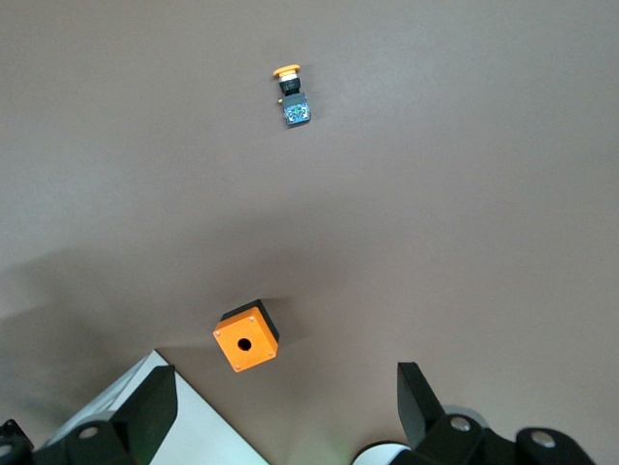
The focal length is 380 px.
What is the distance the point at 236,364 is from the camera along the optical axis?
58.1 centimetres

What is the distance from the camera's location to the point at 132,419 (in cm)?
11.5

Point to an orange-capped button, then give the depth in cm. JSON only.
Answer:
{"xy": [291, 94], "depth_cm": 52.4}

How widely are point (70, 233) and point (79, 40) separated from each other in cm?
29.0

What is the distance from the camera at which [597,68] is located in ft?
1.713

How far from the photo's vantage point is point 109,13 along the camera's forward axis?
1.727ft

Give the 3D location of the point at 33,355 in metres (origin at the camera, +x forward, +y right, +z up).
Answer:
(0.660, -0.487, -0.217)

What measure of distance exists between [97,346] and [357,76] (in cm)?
61.8

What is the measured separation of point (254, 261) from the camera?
0.607 meters

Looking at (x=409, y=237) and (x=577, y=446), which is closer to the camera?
(x=577, y=446)

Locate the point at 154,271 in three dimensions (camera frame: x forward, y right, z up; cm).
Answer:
(61.6, -25.4, -6.4)

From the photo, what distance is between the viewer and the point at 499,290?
60.6 cm

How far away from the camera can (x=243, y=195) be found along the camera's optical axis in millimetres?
582

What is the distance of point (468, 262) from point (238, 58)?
465 mm

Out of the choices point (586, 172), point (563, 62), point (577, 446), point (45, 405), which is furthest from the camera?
point (45, 405)

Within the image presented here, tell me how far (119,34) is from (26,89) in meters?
0.164

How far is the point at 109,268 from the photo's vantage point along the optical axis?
618 millimetres

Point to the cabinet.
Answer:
(183, 417)

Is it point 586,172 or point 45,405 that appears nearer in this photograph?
point 586,172
